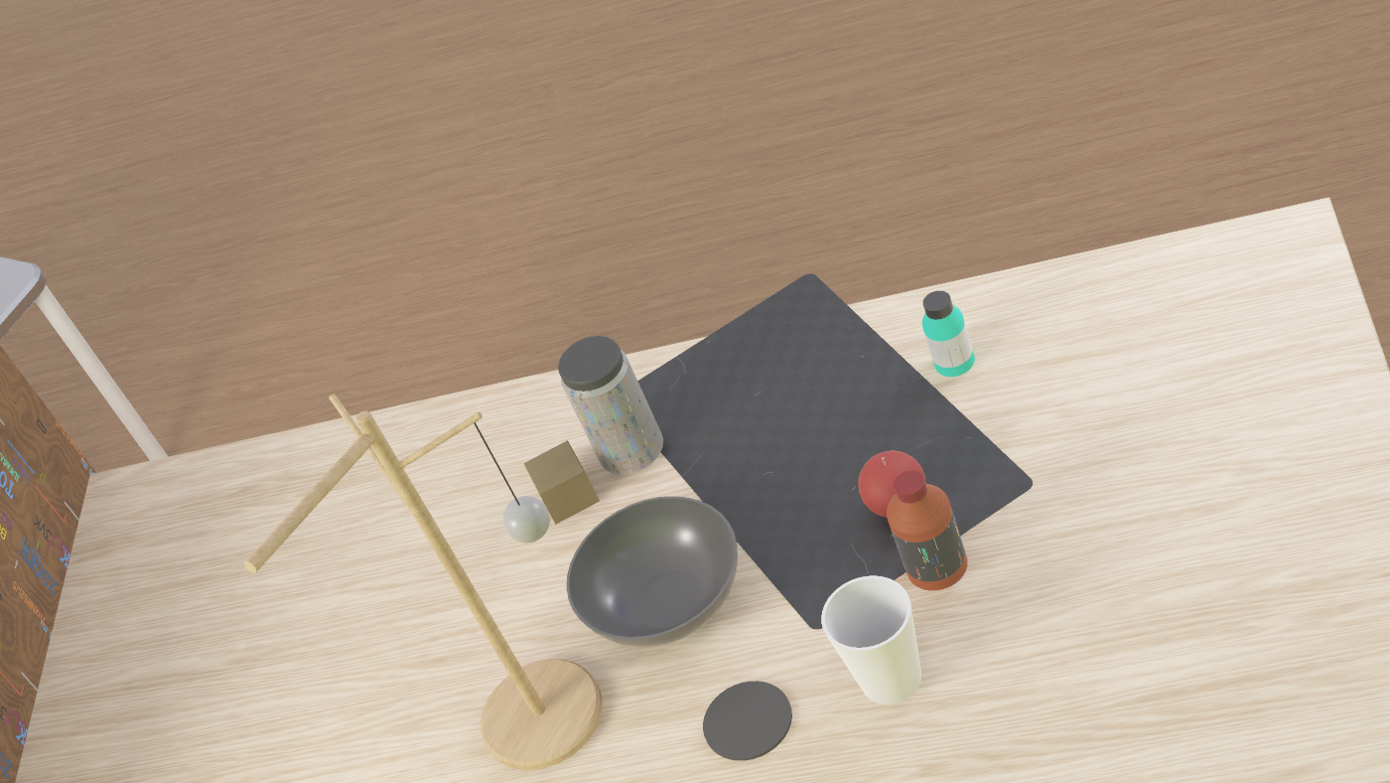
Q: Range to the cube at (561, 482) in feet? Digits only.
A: 7
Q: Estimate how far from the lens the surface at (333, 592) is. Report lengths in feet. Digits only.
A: 8
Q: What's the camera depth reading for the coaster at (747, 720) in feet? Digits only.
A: 7
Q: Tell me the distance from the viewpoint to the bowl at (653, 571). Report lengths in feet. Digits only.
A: 7
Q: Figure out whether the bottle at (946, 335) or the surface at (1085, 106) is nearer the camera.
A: bottle at (946, 335)
